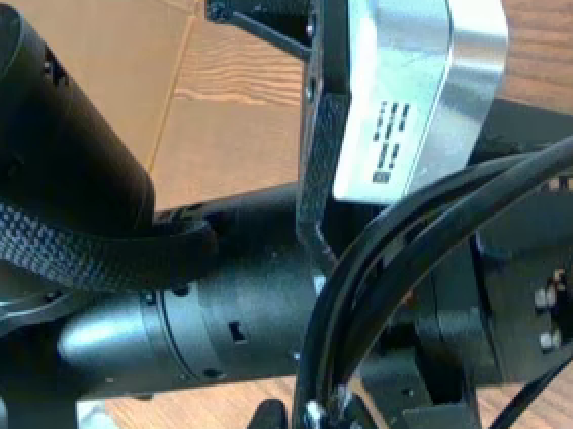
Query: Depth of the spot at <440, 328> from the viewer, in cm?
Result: Approx. 14.1 centimeters
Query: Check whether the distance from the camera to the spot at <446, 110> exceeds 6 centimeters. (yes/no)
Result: Yes
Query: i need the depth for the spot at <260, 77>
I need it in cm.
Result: Approx. 75.3 centimeters
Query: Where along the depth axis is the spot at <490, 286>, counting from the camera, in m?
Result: Approx. 0.141 meters
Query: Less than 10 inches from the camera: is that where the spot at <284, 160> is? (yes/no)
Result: No
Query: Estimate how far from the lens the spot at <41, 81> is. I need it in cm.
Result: Approx. 14.4 centimeters
